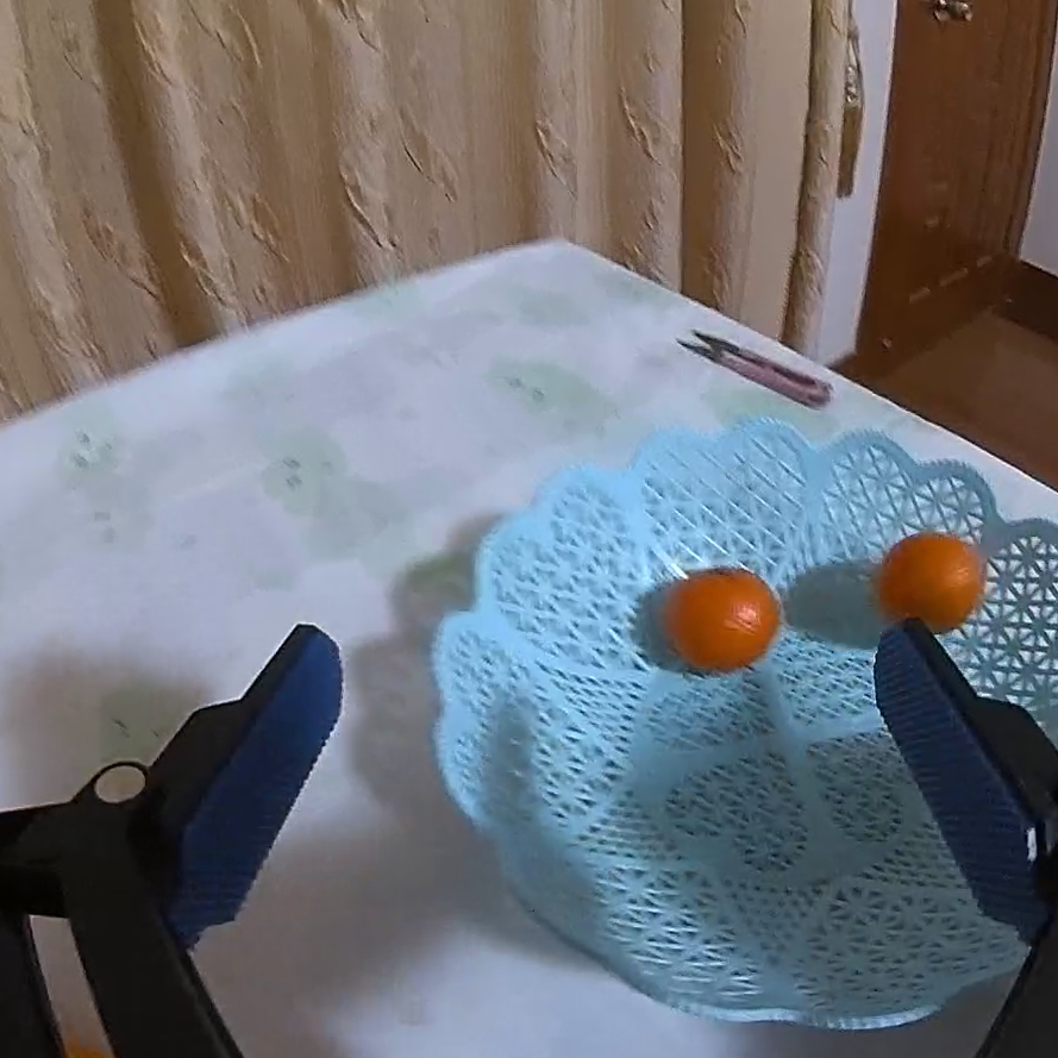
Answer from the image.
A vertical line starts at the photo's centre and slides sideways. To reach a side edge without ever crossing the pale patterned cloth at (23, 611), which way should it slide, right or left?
right
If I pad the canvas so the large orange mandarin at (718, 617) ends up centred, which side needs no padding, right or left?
left
